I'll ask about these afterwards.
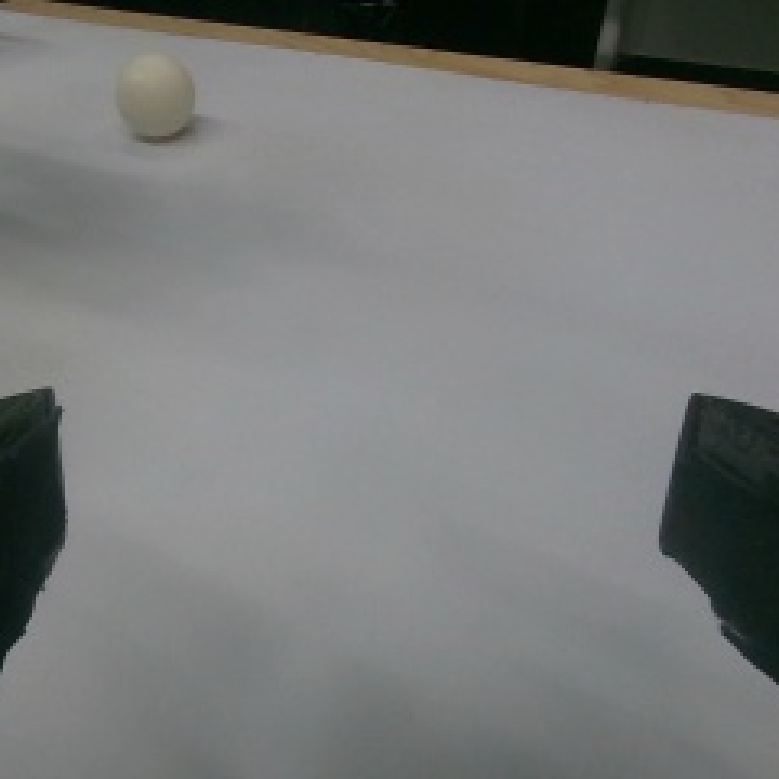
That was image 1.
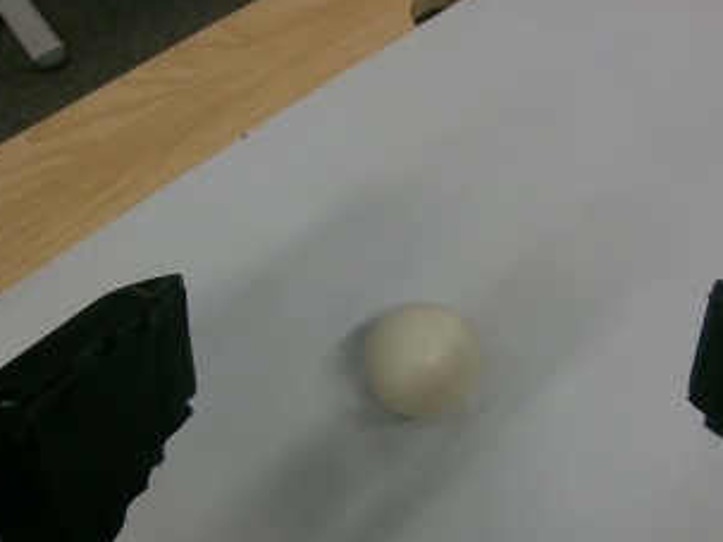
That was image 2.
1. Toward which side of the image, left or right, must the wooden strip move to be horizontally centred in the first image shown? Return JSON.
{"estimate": "left"}
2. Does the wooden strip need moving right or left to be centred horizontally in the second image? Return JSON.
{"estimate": "right"}
